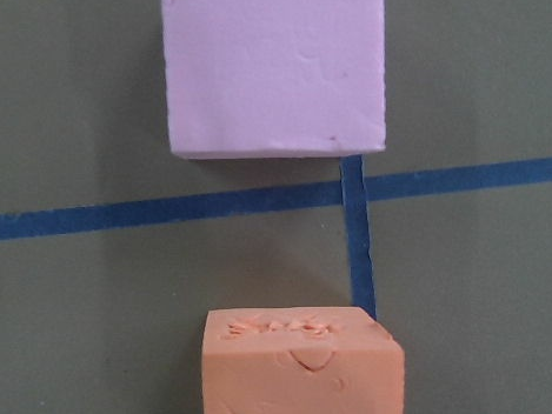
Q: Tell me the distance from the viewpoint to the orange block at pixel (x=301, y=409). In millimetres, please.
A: 158 millimetres
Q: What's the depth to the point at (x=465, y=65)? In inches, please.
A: 8.6 inches
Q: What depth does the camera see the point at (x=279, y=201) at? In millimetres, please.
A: 213 millimetres
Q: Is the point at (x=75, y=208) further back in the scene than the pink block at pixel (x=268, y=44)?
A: yes
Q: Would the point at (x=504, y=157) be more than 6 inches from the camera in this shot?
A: yes
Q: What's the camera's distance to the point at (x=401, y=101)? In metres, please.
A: 0.217 metres
